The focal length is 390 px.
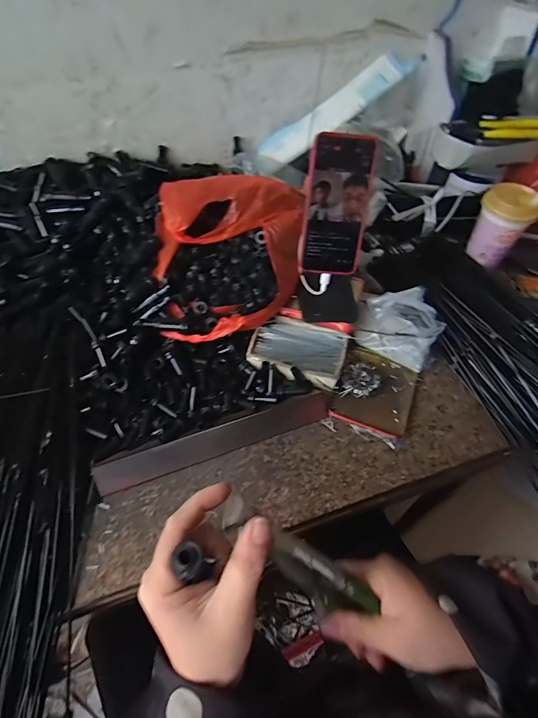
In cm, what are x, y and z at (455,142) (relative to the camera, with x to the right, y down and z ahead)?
(33.5, -38.9, 69.4)

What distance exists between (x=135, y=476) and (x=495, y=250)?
64.9 cm

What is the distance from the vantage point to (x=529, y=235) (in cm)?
86.0

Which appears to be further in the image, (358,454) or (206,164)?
(206,164)

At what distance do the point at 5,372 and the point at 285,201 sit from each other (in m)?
0.449

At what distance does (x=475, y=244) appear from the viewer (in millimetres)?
663

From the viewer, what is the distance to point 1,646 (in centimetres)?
34.4

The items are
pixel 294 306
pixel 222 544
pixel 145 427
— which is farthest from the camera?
pixel 294 306

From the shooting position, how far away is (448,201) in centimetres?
70.5

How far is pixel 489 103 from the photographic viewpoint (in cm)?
71.7

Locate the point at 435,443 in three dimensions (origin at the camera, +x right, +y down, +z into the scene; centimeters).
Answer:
(21.1, 10.8, 49.2)

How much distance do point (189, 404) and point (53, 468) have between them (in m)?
0.165

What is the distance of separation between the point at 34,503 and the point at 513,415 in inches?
22.46

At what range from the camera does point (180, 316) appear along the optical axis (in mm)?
536

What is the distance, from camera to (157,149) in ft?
2.338

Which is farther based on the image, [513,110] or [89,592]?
[513,110]

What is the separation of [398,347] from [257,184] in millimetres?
324

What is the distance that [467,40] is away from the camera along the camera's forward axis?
0.749 m

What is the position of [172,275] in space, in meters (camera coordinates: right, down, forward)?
(-0.141, -0.121, 0.560)

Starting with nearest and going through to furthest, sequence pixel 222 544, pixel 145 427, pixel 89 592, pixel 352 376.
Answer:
pixel 222 544, pixel 89 592, pixel 145 427, pixel 352 376

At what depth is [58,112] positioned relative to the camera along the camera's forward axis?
2.051 feet

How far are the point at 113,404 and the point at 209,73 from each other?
0.571m

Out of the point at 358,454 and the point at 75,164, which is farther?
the point at 75,164
